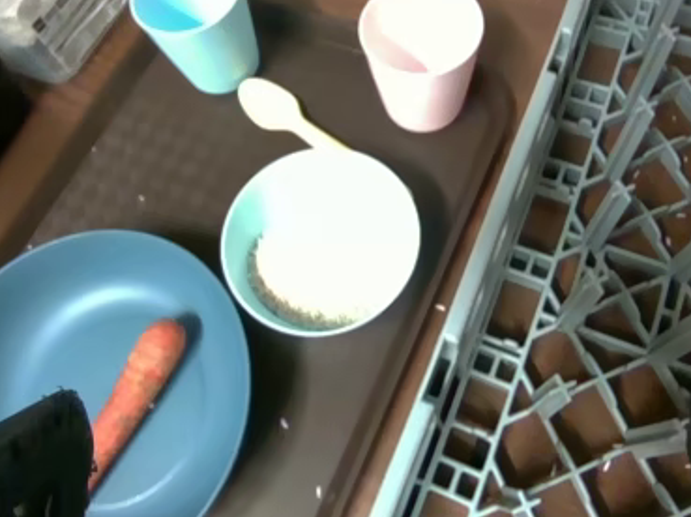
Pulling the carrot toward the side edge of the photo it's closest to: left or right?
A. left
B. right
A
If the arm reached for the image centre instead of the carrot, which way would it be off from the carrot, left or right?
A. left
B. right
B
